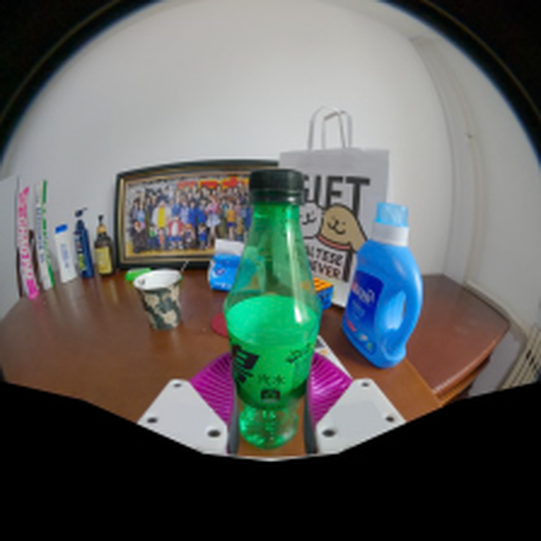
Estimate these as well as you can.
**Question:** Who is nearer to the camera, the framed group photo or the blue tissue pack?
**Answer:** Going with the blue tissue pack.

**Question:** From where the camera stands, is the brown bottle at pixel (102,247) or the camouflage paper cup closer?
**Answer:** The camouflage paper cup, I think.

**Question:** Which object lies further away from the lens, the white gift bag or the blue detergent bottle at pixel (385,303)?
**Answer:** I'd go with the white gift bag.

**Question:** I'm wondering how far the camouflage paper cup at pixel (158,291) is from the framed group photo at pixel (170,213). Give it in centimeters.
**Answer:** Looks like 40.2 cm.

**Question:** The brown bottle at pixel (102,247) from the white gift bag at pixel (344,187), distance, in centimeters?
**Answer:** I get 72.1 cm.

